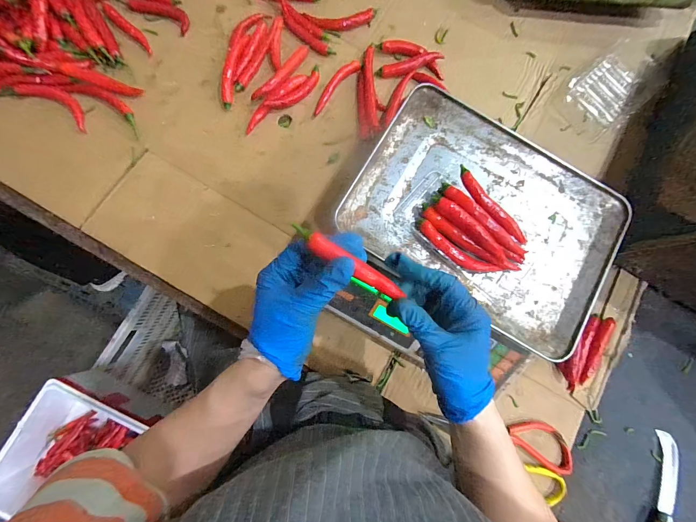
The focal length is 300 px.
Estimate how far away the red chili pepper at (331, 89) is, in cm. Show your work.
Opposite edges: (360, 62), (312, 114)
Actual size ≈ 11.5 cm
Size in the image = √((360 − 312)² + (114 − 62)²) = 71 px
Distance from the camera = focal length × actual size ÷ size in the image = 300 × 11.5 ÷ 71 = 48.6 cm
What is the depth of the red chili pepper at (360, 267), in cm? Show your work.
Opposite edges: (293, 224), (403, 298)
Actual size ≈ 10.9 cm
Size in the image = √((403 − 293)² + (298 − 224)²) = 133 px
Distance from the camera = focal length × actual size ÷ size in the image = 300 × 10.9 ÷ 133 = 24.6 cm
